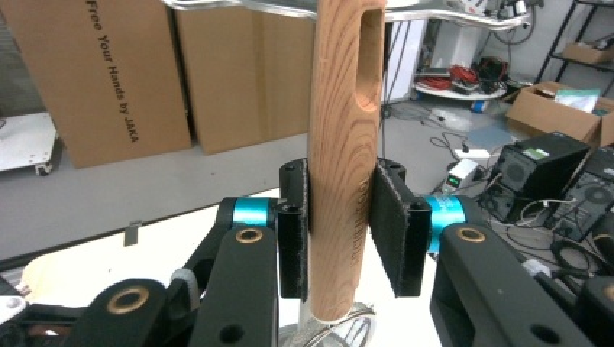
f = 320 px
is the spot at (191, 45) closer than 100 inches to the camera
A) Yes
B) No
A)
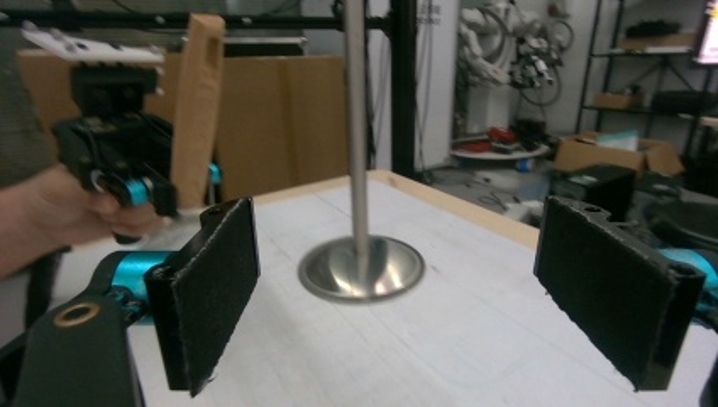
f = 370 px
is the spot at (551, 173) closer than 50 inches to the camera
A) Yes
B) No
B)
